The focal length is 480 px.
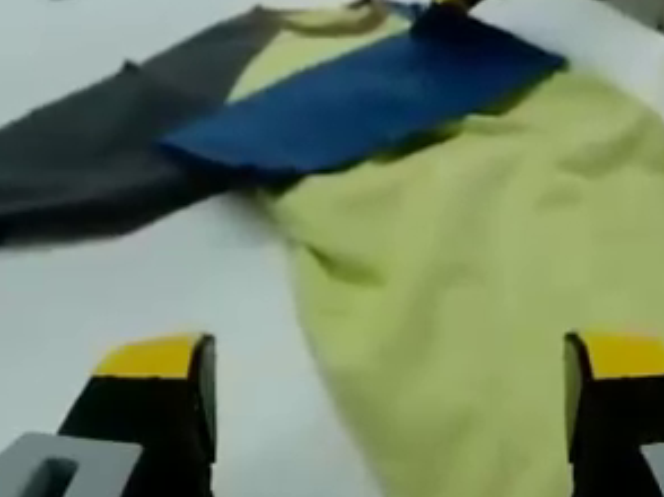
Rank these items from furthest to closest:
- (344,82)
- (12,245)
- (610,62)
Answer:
(610,62) > (344,82) > (12,245)

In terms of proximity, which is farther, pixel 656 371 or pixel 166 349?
pixel 166 349

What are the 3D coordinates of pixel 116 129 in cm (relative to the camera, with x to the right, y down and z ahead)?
(-13.2, -6.5, 26.4)

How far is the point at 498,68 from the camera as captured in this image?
0.332 m

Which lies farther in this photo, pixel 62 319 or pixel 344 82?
pixel 344 82

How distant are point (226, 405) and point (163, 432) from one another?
0.100 meters

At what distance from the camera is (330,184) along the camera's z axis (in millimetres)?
244

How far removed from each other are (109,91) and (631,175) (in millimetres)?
366

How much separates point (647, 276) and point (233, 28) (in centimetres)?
35.9

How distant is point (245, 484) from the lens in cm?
15.9

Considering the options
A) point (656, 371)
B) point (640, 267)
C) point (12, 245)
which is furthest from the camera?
point (640, 267)

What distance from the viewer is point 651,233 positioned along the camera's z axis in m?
0.253

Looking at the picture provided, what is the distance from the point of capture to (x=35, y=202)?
0.211 metres

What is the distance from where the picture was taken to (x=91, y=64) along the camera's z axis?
31.8 centimetres

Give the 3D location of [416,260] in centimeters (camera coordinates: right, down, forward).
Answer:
(3.9, 0.6, 21.9)

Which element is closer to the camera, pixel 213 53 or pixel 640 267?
pixel 640 267

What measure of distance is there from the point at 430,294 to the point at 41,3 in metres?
0.465

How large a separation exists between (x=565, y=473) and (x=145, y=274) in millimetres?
198

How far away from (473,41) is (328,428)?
12.71 inches

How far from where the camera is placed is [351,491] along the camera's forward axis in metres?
0.162

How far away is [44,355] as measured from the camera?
0.176 m

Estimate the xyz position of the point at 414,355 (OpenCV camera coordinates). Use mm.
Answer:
(32, 45, 191)

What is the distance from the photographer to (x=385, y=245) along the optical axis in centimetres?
22.3
